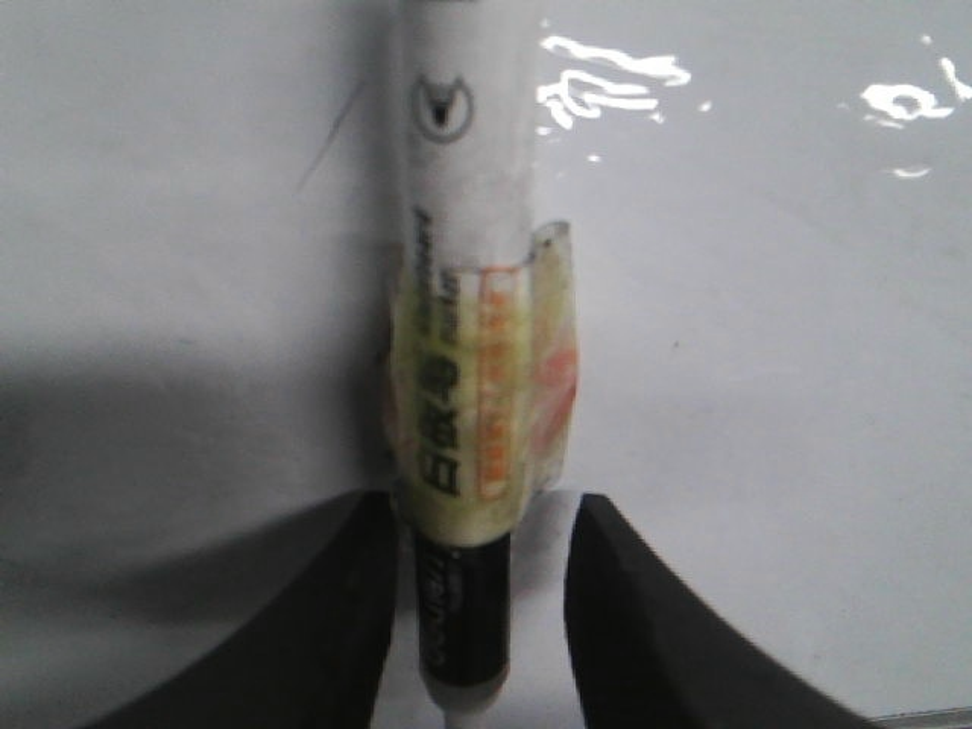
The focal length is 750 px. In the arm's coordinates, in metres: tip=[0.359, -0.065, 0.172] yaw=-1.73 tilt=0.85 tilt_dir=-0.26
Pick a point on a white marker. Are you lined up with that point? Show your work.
White marker: at (462, 380)
Going straight down, the gripper lands at: (484, 547)
Error right in the image: about -0.008 m
Error up in the image: about 0.011 m
Image right, in the arm's axes = (cos(yaw), sin(yaw)) = (cos(-1.73), sin(-1.73)) = (-0.159, -0.987)
Image up, in the arm's axes = (-sin(yaw), cos(yaw)) = (0.987, -0.159)
Move = error right * image right + error up * image up = -0.008 * (-0.159, -0.987) + 0.011 * (0.987, -0.159) = (0.012, 0.006) m
New position = tip + move = (0.359, -0.065) + (0.012, 0.006) = (0.371, -0.059) m
Length of the move = sqrt(0.012^2 + 0.006^2) = 0.013 m
Lined up (within 0.02 m)? 0.013 < 0.02, so yes
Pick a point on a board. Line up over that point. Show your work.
Board: at (760, 306)
Going straight down, the gripper lands at: (484, 547)
Error right in the image: about 0.043 m
Error up in the image: about 0.036 m
Image right, in the arm's axes = (cos(yaw), sin(yaw)) = (cos(-1.73), sin(-1.73)) = (-0.159, -0.987)
Image up, in the arm's axes = (-sin(yaw), cos(yaw)) = (0.987, -0.159)
Move = error right * image right + error up * image up = 0.043 * (-0.159, -0.987) + 0.036 * (0.987, -0.159) = (0.029, -0.048) m
New position = tip + move = (0.359, -0.065) + (0.029, -0.048) = (0.388, -0.113) m
Length of the move = sqrt(0.029^2 + (-0.048)^2) = 0.056 m
Already lined up (within 0.02 m)? 0.056 >= 0.02, so no
